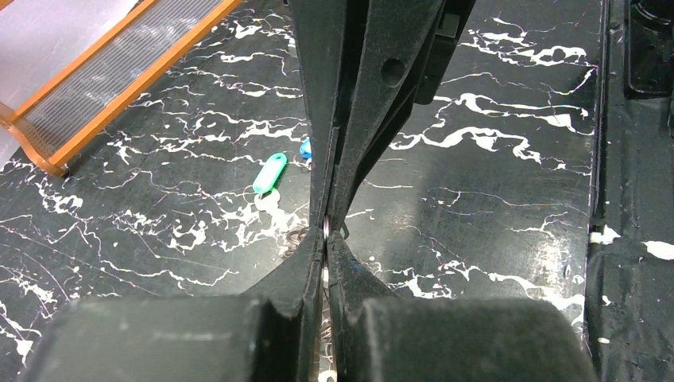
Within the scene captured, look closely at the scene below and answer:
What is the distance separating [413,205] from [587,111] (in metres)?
0.17

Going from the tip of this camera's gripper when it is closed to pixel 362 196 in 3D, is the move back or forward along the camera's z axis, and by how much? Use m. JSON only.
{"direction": "forward", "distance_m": 0.156}

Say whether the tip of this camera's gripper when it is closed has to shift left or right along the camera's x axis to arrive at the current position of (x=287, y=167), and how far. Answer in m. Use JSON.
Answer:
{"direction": "left", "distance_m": 0.041}

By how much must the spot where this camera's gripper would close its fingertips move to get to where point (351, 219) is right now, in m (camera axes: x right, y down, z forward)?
(0.020, 0.004, 0.149)

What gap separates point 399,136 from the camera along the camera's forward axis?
324mm

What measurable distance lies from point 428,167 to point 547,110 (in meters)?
0.11

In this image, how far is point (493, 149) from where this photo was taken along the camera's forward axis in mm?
292

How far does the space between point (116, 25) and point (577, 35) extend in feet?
2.13

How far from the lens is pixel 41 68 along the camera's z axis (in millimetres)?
533

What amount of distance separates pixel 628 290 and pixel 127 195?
0.46 metres

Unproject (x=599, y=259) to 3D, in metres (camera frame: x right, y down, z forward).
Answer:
(0.186, 0.045, 0.235)

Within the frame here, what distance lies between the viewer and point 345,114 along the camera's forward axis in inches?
5.14

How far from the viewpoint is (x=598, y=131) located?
27.5 cm

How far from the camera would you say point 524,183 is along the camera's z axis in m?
0.27

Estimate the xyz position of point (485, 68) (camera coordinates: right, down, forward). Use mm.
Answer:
(151, -123, 334)

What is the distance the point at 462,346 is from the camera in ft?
0.10

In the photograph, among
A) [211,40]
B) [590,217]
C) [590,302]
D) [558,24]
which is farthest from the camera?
[211,40]

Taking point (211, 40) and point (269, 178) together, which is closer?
point (269, 178)

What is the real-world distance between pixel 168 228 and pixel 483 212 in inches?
11.73

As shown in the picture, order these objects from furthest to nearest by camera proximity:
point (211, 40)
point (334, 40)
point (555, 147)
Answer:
point (211, 40), point (555, 147), point (334, 40)

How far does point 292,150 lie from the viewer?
0.35 meters

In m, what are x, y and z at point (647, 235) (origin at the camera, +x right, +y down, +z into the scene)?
(0.218, 0.029, 0.234)

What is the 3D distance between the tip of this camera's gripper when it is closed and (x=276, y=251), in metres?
0.16

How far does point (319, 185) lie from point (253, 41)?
1.274ft

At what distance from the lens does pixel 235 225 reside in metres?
0.33

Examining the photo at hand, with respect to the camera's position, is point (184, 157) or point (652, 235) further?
point (184, 157)

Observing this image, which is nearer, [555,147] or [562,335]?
[562,335]
